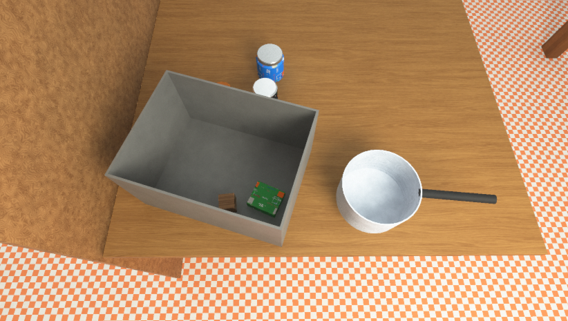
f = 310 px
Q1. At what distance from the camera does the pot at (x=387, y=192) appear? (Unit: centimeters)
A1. Around 88.8 centimetres.

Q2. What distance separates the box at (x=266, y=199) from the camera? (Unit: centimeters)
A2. That's 84.9 centimetres.

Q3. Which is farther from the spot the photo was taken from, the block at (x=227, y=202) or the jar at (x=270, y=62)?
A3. It would be the jar.

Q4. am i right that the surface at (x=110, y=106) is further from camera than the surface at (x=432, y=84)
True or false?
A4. false

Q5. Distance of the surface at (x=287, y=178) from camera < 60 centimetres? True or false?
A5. false

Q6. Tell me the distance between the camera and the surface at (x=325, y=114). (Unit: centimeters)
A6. Around 99.7 centimetres.

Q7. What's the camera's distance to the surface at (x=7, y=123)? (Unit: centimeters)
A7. Close to 54.5 centimetres.

